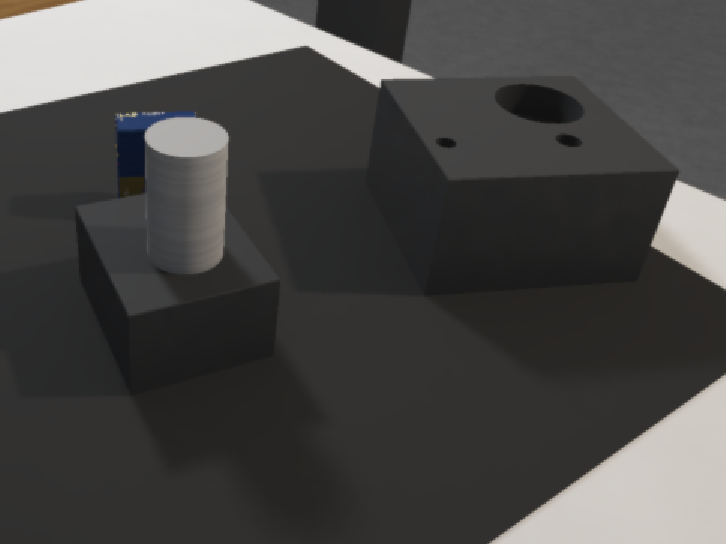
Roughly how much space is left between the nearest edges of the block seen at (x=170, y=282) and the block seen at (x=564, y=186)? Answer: 3.5 inches
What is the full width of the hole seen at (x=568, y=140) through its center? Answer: 0.5 inches
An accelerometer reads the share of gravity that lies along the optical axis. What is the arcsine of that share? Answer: 37 degrees
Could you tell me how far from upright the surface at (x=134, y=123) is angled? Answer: 88 degrees
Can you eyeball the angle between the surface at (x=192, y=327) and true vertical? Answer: 0 degrees
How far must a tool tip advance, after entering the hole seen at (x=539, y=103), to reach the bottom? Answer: 0.8 inches
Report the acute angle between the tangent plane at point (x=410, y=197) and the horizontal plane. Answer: 90 degrees
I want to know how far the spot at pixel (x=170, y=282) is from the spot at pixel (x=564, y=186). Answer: 7.6 inches
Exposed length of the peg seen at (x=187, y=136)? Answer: 2.2 inches
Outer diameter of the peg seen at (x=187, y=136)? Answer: 1.3 inches
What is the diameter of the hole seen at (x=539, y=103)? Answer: 1.9 inches
